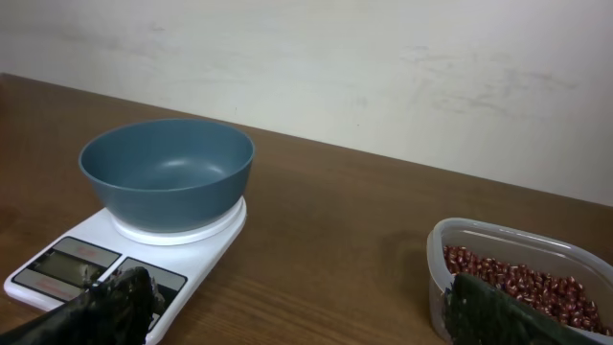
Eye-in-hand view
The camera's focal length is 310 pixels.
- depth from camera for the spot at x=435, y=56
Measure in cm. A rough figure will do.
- 52 cm
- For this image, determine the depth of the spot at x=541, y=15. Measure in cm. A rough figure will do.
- 46 cm
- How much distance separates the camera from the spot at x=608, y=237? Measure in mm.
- 453 mm
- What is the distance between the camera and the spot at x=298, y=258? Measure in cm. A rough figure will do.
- 35 cm
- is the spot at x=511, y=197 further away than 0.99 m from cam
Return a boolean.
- false
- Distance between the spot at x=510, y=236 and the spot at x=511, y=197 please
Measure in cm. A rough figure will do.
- 27 cm
